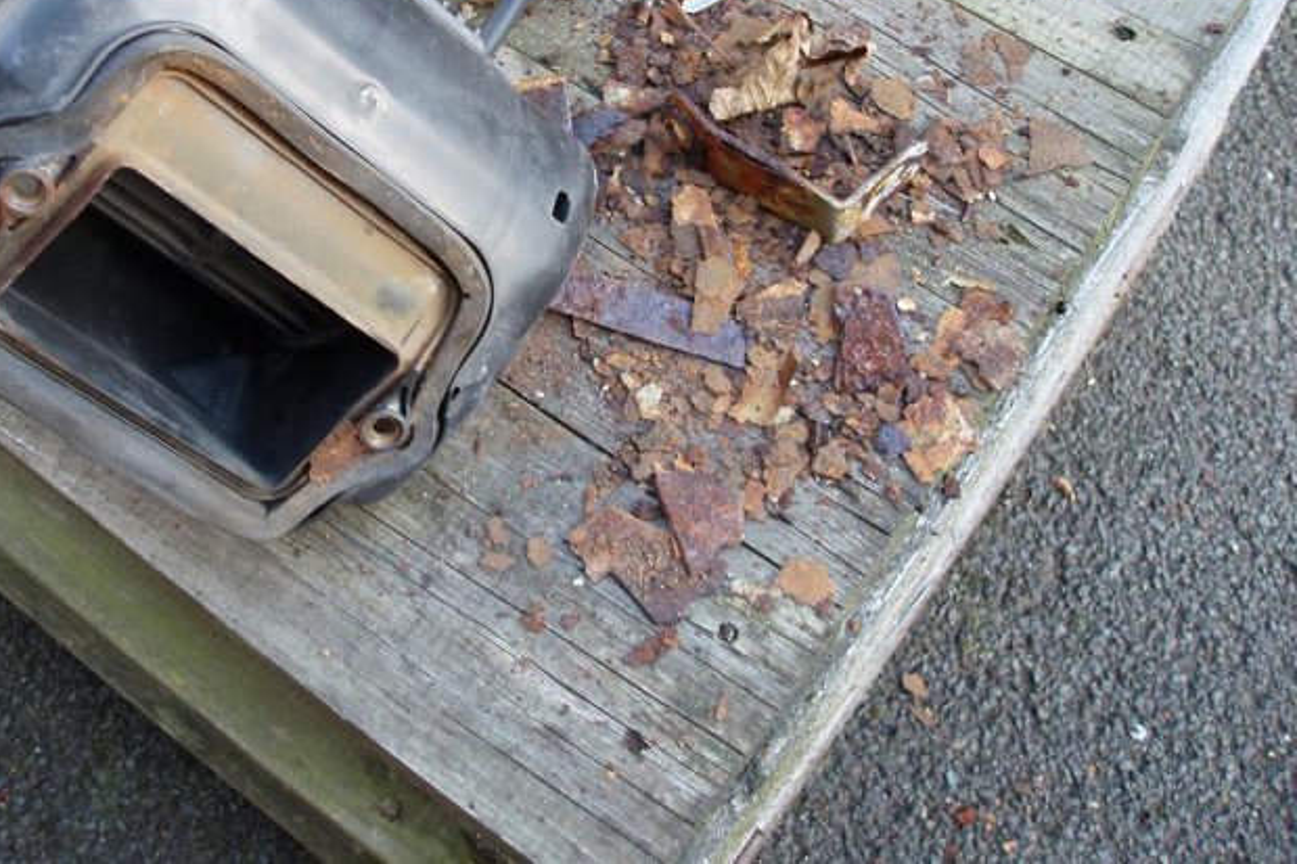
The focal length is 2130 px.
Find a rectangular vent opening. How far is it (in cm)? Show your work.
Position in the image: (191, 333)
Edge pixels: (40, 254), (346, 417)
Size in the image = √((346 − 40)² + (417 − 254)²) = 347 px
Real size ≈ 11.5 cm
Distance from the camera = focal length × real size ÷ size in the image = 2130 × 11.5 ÷ 347 = 70.6 cm
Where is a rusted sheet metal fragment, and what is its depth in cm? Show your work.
Position in the image: (785, 180)
Edge pixels: (680, 141), (879, 203)
Size in the image = √((879 − 680)² + (203 − 141)²) = 208 px
Real size ≈ 7.6 cm
Distance from the camera = focal length × real size ÷ size in the image = 2130 × 7.6 ÷ 208 = 77.8 cm
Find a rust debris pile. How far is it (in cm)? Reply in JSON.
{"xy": [777, 296], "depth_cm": 78.3}
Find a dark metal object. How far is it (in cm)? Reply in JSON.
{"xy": [224, 187], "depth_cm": 65.5}
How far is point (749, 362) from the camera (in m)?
0.772
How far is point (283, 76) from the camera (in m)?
0.666
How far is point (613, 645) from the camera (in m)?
0.733
